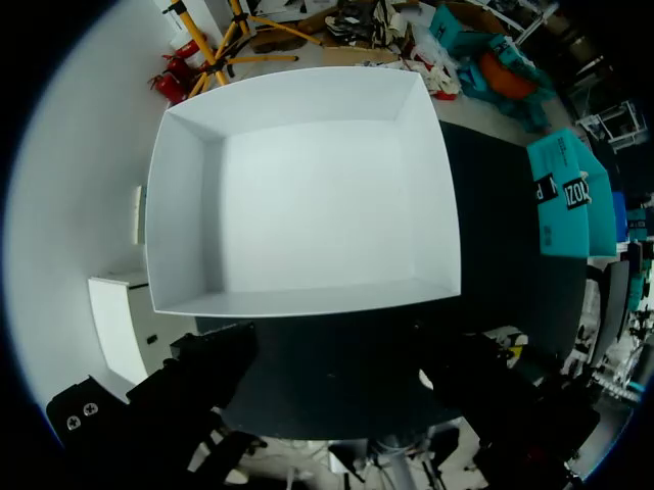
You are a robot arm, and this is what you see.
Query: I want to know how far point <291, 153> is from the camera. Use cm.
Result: Approximately 33.7 centimeters.
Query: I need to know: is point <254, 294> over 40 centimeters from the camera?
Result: No.
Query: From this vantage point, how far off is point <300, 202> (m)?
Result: Approximately 0.339 meters.
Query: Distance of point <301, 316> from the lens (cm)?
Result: Approximately 34.3 centimeters.
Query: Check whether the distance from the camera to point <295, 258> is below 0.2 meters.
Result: No.
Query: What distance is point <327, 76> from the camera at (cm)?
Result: Approximately 21.5 centimeters.
